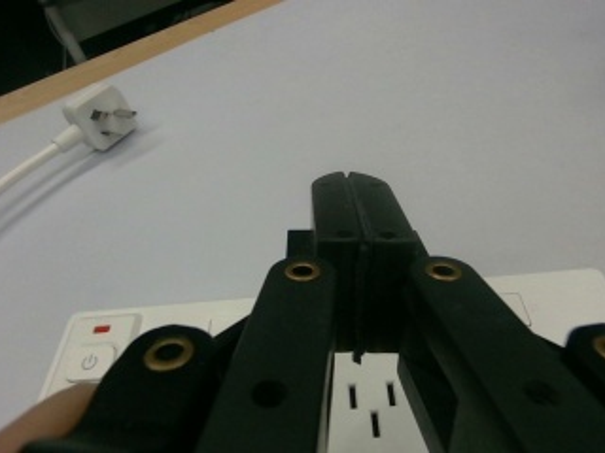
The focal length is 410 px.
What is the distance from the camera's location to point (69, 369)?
0.154m

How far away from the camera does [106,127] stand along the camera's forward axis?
0.281 m

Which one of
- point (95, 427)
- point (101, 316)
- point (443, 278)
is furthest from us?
point (101, 316)

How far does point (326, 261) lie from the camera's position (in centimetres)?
8.1

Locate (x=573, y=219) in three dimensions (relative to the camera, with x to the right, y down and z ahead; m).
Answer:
(0.134, -0.003, 0.196)

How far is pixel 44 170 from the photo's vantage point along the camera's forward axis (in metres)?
0.286

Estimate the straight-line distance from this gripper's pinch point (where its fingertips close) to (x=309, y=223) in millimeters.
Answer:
109

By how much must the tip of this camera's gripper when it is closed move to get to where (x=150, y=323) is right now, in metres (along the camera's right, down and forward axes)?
(-0.074, 0.037, 0.054)

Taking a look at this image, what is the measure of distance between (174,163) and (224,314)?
14.2cm

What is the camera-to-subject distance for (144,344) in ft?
0.207

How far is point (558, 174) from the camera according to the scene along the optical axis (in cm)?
21.6

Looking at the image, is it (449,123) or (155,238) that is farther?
(449,123)

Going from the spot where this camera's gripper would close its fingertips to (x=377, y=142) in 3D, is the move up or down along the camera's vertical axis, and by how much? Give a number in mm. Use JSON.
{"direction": "up", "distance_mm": 55}

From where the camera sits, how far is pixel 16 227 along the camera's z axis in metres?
0.251

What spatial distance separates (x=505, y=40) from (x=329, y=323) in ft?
1.106

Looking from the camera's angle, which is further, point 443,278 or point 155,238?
point 155,238

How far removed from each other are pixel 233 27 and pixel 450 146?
26.5cm

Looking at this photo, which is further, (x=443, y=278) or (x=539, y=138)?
(x=539, y=138)

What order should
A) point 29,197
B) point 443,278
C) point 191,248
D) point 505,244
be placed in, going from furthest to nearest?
point 29,197, point 191,248, point 505,244, point 443,278

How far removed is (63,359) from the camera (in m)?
0.158

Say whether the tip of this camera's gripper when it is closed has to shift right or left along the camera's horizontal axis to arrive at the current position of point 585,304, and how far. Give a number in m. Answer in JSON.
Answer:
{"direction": "right", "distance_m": 0.089}

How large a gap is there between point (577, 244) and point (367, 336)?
0.150 m

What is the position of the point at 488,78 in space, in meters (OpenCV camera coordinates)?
(0.132, -0.105, 0.286)

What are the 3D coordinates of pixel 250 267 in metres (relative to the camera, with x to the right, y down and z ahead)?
(-0.026, 0.020, 0.206)

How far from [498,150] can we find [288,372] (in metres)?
0.224

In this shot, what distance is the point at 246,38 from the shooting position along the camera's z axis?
0.380 metres

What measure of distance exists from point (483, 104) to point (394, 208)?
0.210 meters
